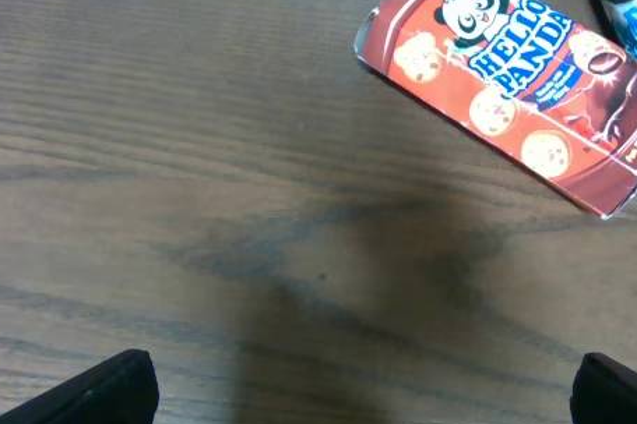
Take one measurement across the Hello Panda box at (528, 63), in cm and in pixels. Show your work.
True size ≈ 6.7 cm
Edges: (482, 138), (560, 12)
Apparent size = sqrt((560 - 482)^2 + (138 - 12)^2) = 148 px
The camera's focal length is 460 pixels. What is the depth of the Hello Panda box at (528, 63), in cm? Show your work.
Depth = focal length * true size / apparent size = 460 * 6.7 / 148 = 20.8 cm
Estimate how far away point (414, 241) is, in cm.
21.0
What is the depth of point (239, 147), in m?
0.22
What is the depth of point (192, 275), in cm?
20.0
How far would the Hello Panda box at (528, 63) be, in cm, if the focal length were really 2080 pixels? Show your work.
Depth = focal length * true size / apparent size = 2080 * 6.7 / 148 = 94.2 cm
